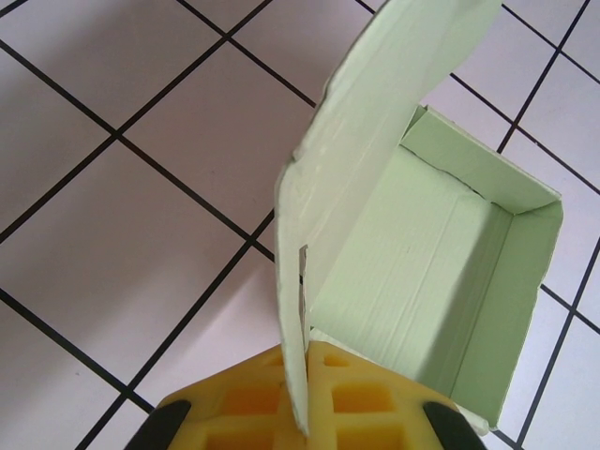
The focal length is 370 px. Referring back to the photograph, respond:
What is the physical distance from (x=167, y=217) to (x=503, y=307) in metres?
0.204

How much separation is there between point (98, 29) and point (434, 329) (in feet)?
0.913

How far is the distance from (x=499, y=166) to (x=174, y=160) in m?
0.197

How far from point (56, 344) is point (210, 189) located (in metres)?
0.111

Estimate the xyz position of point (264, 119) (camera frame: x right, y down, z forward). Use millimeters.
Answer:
(-21, -69, 239)

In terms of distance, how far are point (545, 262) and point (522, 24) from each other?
22.3 cm

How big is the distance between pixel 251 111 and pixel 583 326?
266 mm

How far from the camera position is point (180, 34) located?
0.792 feet

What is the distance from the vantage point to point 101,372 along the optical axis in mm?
183

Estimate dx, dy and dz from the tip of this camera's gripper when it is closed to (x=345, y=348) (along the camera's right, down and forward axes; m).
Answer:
(0.025, 0.032, 0.110)

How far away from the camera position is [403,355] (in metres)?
0.215

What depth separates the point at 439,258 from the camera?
23.6cm

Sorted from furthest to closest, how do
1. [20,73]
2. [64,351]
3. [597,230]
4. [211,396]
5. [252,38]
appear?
[597,230] → [252,38] → [20,73] → [64,351] → [211,396]

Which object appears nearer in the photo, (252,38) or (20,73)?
(20,73)

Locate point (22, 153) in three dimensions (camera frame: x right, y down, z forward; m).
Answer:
(-0.151, -0.040, 0.201)

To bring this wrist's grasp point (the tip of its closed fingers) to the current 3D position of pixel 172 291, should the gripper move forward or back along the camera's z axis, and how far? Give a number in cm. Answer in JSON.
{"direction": "forward", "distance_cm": 10.6}

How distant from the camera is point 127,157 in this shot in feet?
0.700

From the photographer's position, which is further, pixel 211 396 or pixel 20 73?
pixel 20 73

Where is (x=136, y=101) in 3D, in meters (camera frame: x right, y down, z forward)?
(-0.098, -0.076, 0.223)

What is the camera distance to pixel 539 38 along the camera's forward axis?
0.315 m

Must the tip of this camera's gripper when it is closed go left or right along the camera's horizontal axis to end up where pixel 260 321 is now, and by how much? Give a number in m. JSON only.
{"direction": "left", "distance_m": 0.023}

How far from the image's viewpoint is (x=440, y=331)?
224 mm

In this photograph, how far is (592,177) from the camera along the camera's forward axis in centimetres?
28.7

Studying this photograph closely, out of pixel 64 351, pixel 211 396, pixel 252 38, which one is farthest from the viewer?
pixel 252 38

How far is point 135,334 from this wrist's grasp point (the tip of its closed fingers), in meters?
0.131

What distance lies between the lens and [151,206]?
0.685 ft
